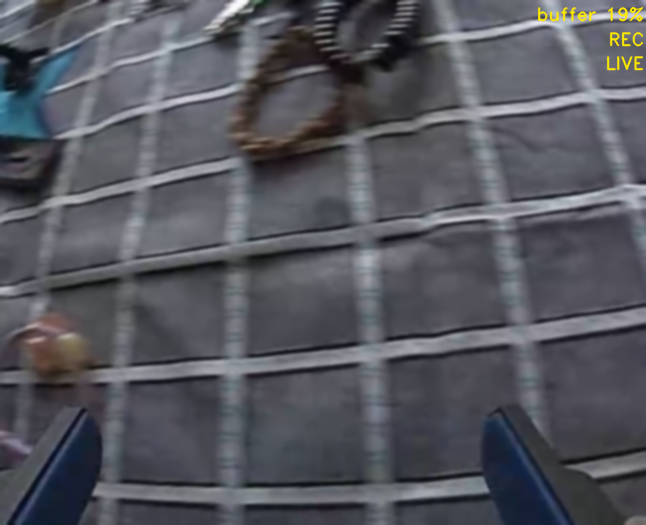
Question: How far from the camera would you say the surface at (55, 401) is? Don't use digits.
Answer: Eighteen centimetres.

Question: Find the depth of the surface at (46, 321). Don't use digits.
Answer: Twenty centimetres.

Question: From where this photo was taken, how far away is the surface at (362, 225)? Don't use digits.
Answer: Eighteen centimetres.

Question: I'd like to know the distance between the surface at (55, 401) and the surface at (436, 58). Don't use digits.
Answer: Nineteen centimetres.

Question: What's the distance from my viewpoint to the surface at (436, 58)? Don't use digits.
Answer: Twenty centimetres.

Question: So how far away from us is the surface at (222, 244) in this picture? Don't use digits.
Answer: Nineteen centimetres.

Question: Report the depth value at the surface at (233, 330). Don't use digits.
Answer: Eighteen centimetres.

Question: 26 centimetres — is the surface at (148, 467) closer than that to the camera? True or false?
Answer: True.

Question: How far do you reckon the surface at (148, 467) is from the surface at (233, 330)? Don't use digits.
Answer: Five centimetres.

